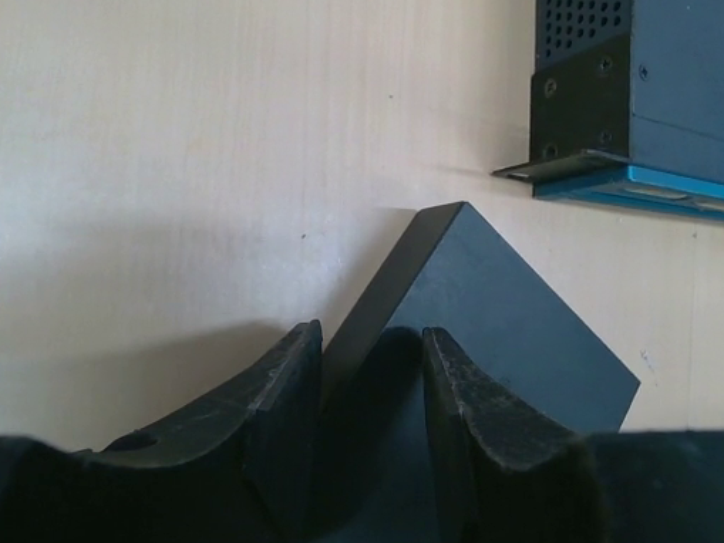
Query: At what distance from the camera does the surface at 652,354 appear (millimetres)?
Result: 231 millimetres.
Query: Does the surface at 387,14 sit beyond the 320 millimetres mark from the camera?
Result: No.
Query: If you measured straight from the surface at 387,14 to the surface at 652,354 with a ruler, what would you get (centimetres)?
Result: 17.4 centimetres.
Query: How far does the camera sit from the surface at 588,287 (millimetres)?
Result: 214 millimetres.
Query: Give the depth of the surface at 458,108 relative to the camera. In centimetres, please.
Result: 18.7 centimetres.
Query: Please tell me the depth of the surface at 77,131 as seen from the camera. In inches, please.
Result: 5.4 inches.
